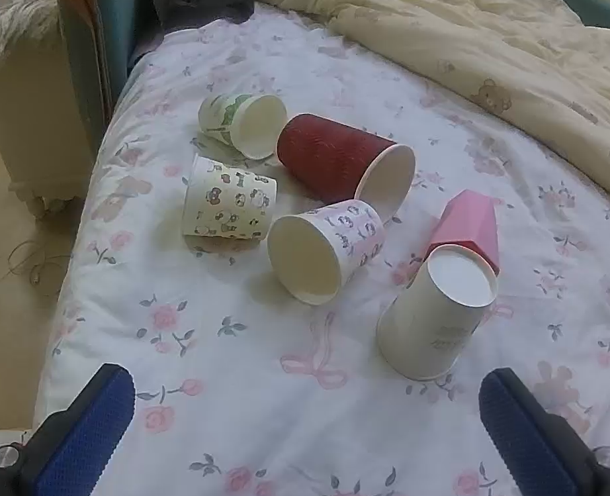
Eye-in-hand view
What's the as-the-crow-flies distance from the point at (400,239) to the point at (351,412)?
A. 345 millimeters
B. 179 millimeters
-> B. 179 millimeters
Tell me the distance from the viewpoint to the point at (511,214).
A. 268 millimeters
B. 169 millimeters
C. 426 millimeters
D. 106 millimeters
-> C. 426 millimeters
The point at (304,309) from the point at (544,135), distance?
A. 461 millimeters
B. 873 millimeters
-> A. 461 millimeters
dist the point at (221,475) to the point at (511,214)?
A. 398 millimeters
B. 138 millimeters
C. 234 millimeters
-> A. 398 millimeters
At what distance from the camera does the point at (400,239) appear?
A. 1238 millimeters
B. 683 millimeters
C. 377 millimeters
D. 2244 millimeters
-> C. 377 millimeters
